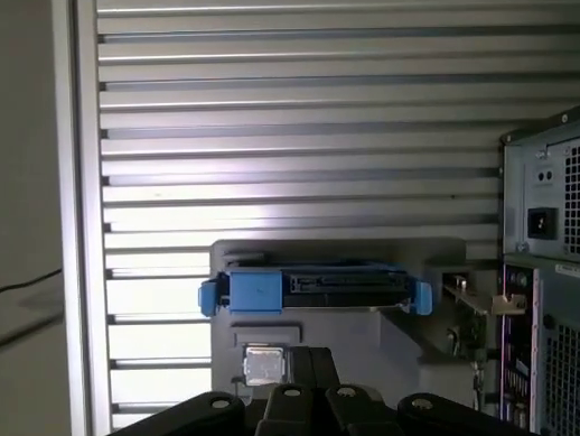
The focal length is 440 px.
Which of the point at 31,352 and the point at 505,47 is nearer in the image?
the point at 505,47

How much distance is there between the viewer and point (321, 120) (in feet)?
1.243

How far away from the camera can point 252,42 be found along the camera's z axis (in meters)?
0.377

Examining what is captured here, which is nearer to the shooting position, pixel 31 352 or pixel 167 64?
pixel 167 64

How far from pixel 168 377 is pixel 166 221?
0.135 meters

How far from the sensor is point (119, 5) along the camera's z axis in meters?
0.374

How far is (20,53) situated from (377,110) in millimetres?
1140

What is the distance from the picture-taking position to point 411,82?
38.1 cm

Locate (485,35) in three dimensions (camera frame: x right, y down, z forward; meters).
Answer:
(0.164, -0.154, 0.382)

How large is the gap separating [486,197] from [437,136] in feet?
0.222

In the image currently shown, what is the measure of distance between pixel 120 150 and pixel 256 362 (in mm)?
212

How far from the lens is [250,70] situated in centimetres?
37.7

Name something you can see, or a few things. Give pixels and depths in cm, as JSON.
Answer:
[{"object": "slatted table", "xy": [311, 101], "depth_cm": 37.8}, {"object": "CPU", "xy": [264, 363], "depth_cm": 35.8}, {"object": "grey parts holder", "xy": [390, 342], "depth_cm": 33.8}, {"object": "hard drive", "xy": [345, 286], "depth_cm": 22.5}]

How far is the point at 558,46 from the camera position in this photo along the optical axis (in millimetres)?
384

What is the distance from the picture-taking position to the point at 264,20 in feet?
1.237

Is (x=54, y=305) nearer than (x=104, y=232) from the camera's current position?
No

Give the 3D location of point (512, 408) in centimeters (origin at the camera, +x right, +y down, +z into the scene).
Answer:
(18.0, 15.4, 35.2)

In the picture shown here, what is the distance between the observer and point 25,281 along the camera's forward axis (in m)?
1.152
